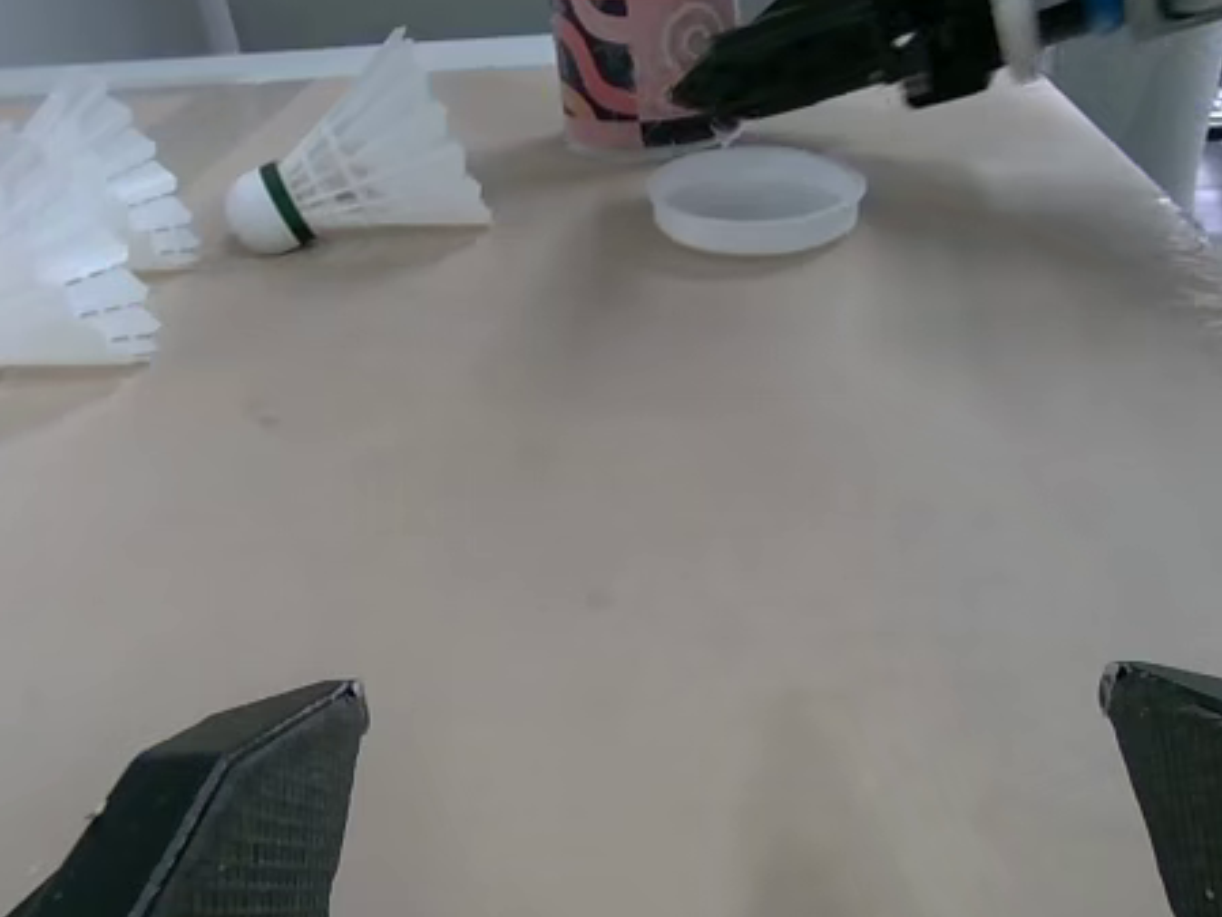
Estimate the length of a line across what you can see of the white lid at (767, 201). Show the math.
Actual size ≈ 6.9 cm
Endpoints: (654, 201), (858, 201)
Size in pixels = 858 - 654 = 204 px
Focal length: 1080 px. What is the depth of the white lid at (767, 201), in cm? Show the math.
Distance = focal length × actual size / size in pixels = 1080 × 6.9 / 204 = 36.5 cm
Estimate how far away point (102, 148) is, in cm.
30.6
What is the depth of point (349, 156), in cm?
33.6
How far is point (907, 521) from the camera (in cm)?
22.2
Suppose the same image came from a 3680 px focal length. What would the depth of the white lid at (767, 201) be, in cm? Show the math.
Distance = focal length × actual size / size in pixels = 3680 × 6.9 / 204 = 124.5 cm
